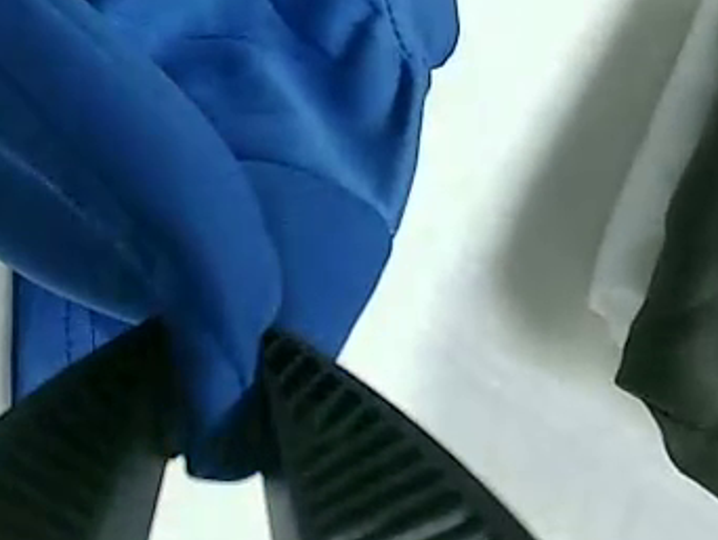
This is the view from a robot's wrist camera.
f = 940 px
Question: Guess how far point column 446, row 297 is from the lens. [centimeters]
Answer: Around 25.0 centimeters.

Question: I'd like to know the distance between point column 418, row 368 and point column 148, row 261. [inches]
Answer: They're about 4.8 inches apart.

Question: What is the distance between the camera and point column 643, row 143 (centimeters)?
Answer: About 26.7 centimeters from the camera.

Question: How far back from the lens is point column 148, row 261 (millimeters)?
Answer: Point column 148, row 261 sits about 136 millimeters away.

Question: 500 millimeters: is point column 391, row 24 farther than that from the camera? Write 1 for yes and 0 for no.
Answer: 0

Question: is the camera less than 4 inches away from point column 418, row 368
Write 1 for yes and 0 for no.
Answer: 0

